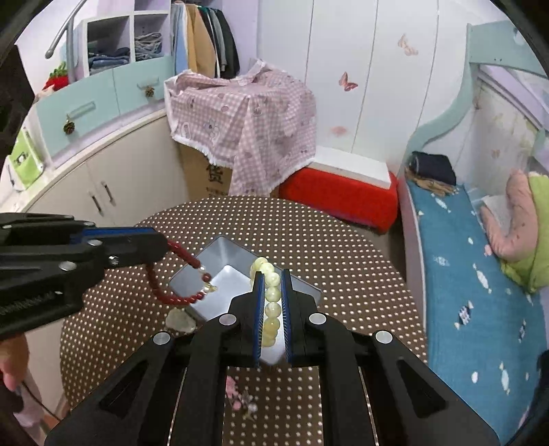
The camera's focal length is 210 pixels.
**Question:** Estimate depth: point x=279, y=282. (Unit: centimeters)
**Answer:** 12.6 centimeters

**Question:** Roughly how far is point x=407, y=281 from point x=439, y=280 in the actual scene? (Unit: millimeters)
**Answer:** 186 millimeters

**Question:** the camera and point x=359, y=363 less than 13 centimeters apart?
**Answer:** Yes

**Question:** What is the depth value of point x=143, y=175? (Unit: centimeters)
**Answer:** 83.6 centimeters

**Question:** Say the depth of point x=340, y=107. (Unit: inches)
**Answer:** 46.9 inches

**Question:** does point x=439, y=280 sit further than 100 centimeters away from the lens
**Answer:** No

